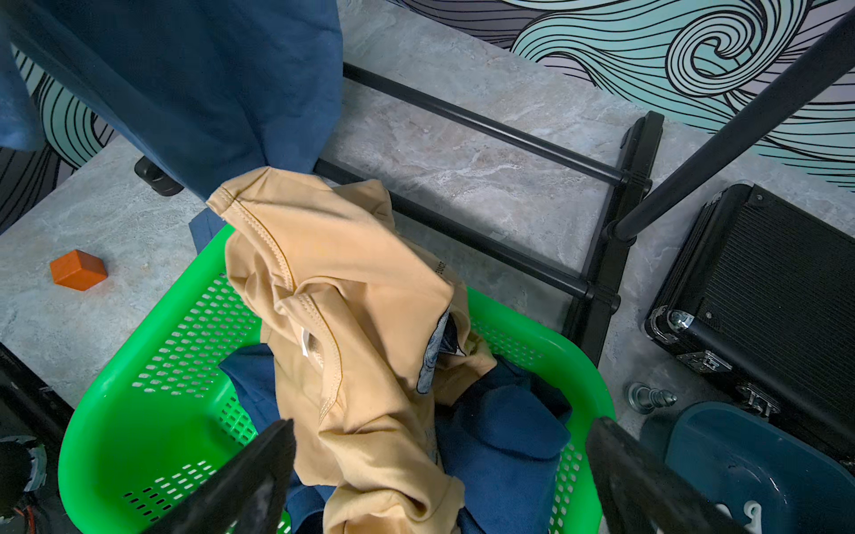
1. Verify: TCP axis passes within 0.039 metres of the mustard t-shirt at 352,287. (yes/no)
No
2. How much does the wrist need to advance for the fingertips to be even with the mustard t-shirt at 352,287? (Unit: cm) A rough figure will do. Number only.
10
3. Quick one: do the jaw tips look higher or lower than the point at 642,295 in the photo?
Lower
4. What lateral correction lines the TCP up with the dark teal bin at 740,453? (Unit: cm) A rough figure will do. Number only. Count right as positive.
30
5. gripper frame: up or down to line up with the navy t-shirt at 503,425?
down
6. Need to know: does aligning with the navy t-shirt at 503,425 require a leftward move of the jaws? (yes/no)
No
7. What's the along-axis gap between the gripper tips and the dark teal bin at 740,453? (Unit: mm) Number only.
124
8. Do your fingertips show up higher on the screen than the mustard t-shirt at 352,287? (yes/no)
No
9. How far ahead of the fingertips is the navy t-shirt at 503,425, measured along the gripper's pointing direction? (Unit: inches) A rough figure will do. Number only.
3
